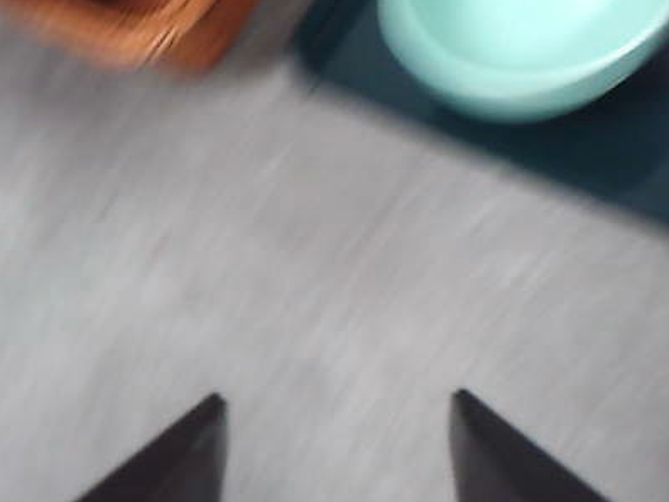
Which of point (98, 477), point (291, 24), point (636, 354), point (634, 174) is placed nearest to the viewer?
point (636, 354)

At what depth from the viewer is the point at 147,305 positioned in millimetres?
373

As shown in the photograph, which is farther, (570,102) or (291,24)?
(291,24)

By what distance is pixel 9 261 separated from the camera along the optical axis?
41.4cm

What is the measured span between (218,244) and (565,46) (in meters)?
0.188

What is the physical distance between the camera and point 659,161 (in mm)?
316

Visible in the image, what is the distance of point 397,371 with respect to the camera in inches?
12.61

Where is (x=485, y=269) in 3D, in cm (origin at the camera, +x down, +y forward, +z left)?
(0.8, 32.6, -6.5)

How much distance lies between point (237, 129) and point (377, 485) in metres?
0.195

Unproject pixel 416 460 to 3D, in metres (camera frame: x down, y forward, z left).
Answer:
(0.083, 0.304, -0.032)

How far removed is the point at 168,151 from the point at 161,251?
0.195 ft

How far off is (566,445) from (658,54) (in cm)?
17.6

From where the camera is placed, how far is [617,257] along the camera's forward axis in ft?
1.018

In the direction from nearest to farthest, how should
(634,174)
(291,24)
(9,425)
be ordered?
1. (634,174)
2. (9,425)
3. (291,24)

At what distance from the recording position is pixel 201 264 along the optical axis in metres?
0.372

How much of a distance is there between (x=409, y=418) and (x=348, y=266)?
0.244 ft

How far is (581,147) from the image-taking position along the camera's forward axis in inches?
12.99

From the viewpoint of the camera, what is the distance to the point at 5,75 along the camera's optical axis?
18.68 inches

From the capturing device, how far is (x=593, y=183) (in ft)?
1.052

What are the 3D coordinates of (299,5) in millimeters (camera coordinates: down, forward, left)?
(-136, 419, 19)

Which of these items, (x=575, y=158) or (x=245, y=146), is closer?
(x=575, y=158)

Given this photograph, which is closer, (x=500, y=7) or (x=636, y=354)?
(x=636, y=354)

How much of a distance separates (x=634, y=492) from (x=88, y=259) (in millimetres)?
277
